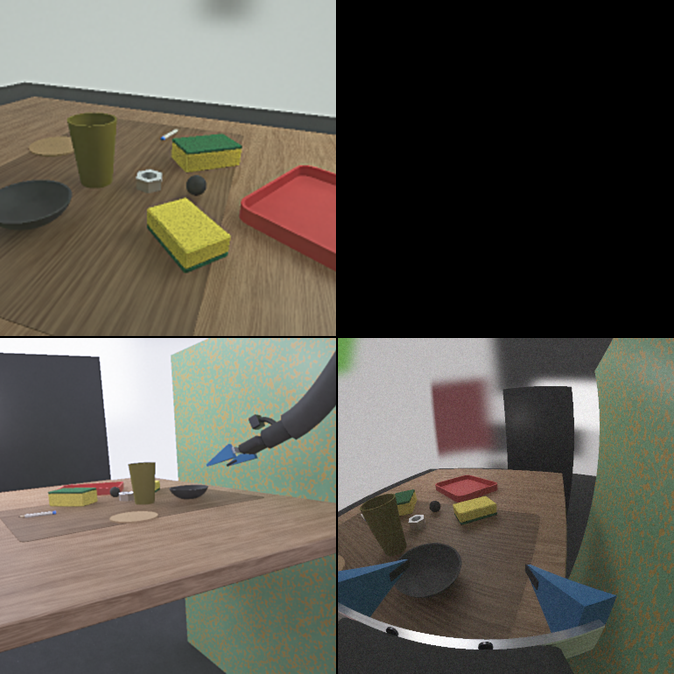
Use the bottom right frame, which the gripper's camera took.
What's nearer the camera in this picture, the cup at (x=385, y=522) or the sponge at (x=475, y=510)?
That's the cup.

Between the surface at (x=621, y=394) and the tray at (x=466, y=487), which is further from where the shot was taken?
Looks like the tray at (x=466, y=487).

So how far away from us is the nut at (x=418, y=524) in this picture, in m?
About 0.316 m from the camera.

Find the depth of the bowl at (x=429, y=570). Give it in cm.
Maybe 21.1 cm.

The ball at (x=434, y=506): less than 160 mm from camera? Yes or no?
no

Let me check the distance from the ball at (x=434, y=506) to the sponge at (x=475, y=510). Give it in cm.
Around 12.2 cm.

